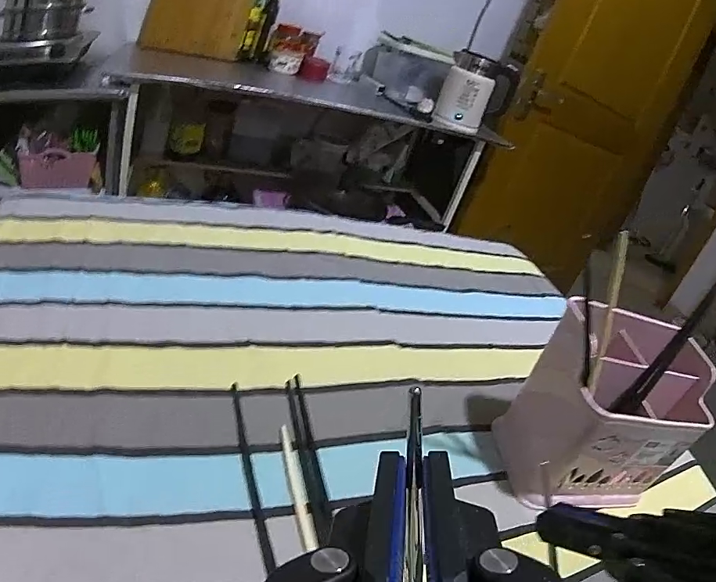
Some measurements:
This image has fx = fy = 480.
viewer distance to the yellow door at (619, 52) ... 1.412 m
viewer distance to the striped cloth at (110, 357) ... 0.341 m
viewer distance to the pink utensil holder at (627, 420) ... 0.282 m
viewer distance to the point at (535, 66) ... 1.376 m
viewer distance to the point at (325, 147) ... 1.575 m
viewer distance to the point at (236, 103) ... 1.416 m
